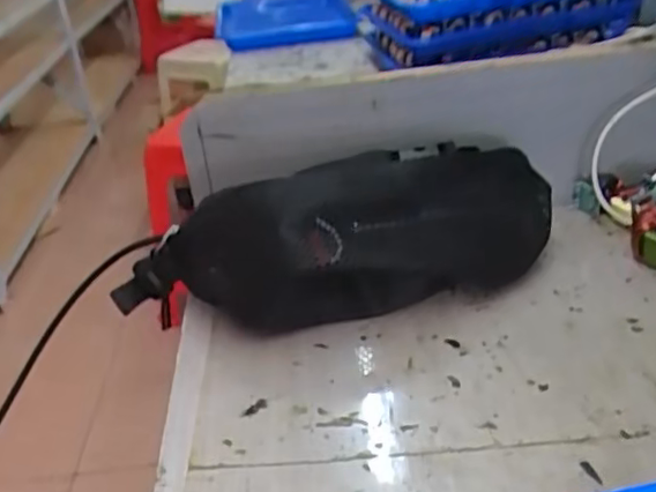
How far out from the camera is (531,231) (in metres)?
0.498

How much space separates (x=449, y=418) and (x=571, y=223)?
239mm

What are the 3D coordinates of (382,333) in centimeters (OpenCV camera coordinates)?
(3.6, 5.8, 46.1)

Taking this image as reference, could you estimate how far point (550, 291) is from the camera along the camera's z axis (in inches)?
18.78

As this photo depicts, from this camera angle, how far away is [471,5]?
2.561 ft

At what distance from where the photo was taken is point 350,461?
369mm

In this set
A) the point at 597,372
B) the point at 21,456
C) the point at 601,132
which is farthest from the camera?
the point at 21,456

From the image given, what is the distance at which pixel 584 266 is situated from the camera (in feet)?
1.627

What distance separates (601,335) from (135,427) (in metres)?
1.209

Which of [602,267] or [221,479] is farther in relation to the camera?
[602,267]

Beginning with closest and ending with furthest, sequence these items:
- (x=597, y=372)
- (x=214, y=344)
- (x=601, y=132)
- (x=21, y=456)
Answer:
(x=597, y=372)
(x=214, y=344)
(x=601, y=132)
(x=21, y=456)

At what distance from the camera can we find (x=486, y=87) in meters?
0.511

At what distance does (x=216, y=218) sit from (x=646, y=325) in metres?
0.286

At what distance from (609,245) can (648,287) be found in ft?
0.180

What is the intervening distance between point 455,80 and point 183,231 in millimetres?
225

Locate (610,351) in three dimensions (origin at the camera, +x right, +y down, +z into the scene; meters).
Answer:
(0.169, 0.063, 0.416)

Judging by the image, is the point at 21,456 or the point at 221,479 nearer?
the point at 221,479

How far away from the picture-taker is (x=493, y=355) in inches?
16.90

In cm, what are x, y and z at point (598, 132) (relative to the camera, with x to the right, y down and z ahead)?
(20.8, -8.7, 53.3)

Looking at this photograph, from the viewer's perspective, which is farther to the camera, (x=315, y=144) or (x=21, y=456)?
(x=21, y=456)

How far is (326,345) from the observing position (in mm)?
457

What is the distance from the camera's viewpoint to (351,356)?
44.4 cm

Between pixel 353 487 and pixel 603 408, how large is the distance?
0.144m
